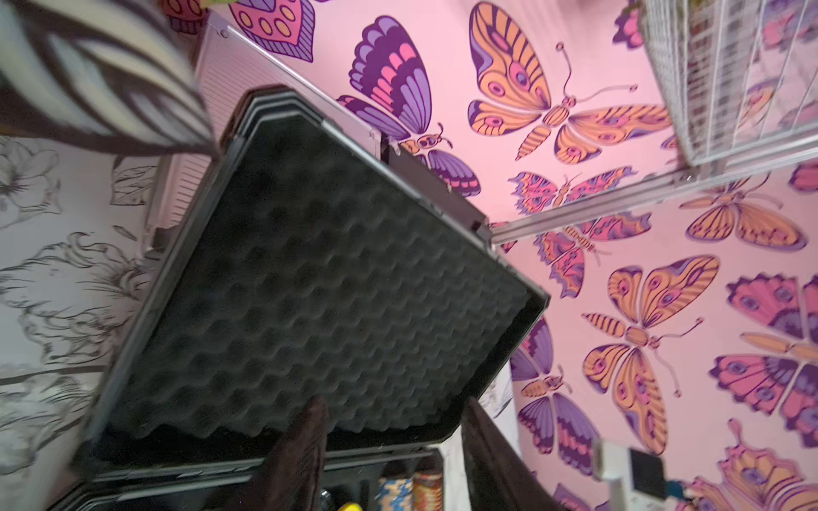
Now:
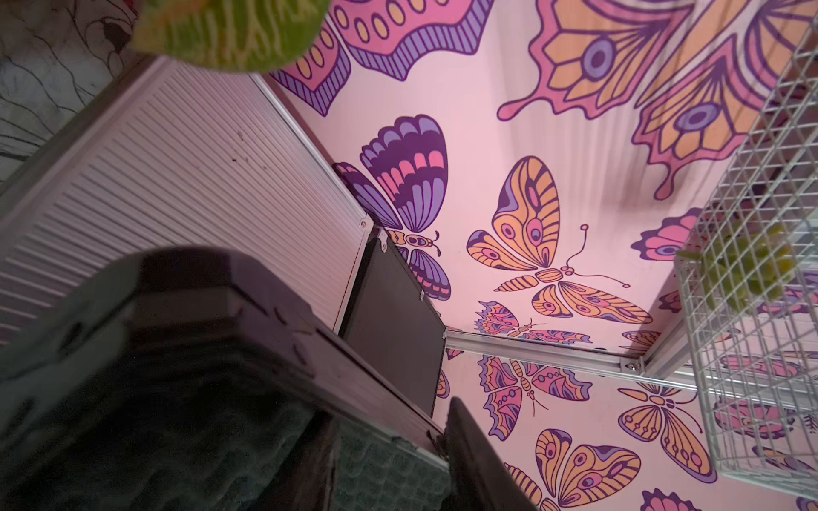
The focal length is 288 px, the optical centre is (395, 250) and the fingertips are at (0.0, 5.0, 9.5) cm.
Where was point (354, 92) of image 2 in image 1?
[324, 27]
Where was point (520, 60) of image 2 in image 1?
out of view
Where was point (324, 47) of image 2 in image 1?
[290, 2]
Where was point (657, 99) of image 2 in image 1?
out of view
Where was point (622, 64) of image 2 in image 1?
out of view
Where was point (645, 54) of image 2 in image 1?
out of view
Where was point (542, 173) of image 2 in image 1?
[495, 13]
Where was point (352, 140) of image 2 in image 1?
[339, 71]
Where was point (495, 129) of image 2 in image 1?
out of view
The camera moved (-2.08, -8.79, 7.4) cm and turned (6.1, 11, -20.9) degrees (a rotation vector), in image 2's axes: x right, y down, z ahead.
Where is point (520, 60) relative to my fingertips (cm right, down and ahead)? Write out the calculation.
Match in image 1: out of view, so can't triangulate
Depth by eye ≈ 19.3 cm
Right of the camera ≈ 8.4 cm
Down from the camera ≈ -12.0 cm
Offset = (right, down, depth) − fingertips = (8.4, -12.0, 19.3) − (0.0, 5.0, 9.5) = (8.4, -17.0, 9.8) cm
Between the fingers? no
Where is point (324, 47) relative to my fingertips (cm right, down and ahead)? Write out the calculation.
Match in image 1: (290, 2)
Lens distortion: small, but non-square pixels can throw off triangulation
Depth by eye ≈ 21.6 cm
Right of the camera ≈ -5.3 cm
Down from the camera ≈ -14.3 cm
Offset = (right, down, depth) − fingertips = (-5.3, -14.3, 21.6) − (0.0, 5.0, 9.5) = (-5.3, -19.3, 12.1) cm
Between the fingers? no
